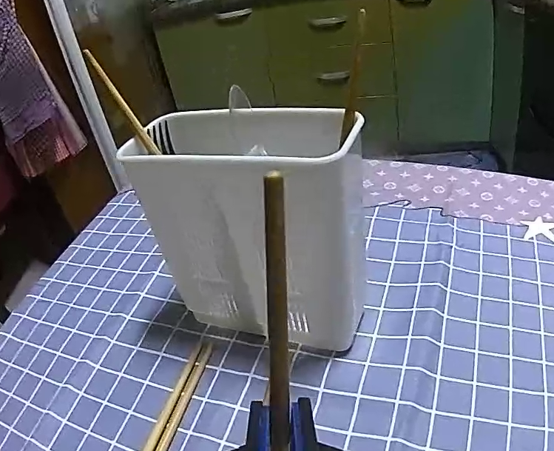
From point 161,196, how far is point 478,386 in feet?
0.80

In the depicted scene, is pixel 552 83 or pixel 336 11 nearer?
pixel 552 83

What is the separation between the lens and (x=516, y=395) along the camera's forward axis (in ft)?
0.86

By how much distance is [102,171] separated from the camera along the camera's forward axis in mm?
1407

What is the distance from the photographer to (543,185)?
0.45 m

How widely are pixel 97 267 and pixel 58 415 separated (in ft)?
0.60

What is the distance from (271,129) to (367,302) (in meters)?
0.16

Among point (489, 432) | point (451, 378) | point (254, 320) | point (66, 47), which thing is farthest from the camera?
point (66, 47)

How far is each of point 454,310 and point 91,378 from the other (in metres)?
0.30

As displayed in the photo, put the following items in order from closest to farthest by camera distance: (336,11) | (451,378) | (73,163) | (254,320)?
(451,378) → (254,320) → (73,163) → (336,11)

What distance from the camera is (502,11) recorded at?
136.7 centimetres

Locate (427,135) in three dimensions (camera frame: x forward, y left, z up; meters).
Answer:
(1.844, -0.633, 0.396)

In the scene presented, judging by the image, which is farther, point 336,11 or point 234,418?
point 336,11

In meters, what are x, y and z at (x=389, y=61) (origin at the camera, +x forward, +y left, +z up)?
(1.656, -0.428, 0.645)

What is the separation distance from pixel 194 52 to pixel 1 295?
123.5cm

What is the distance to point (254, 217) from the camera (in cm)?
26.0

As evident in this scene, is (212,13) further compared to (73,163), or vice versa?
(212,13)

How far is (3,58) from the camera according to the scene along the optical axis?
1.06m

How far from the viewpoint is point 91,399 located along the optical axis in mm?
319

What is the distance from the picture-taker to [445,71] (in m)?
1.65

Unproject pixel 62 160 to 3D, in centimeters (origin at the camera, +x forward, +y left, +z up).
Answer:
(135.6, 68.6, 23.3)

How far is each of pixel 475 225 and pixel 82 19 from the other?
4.163ft

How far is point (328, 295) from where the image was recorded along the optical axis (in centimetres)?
28.1
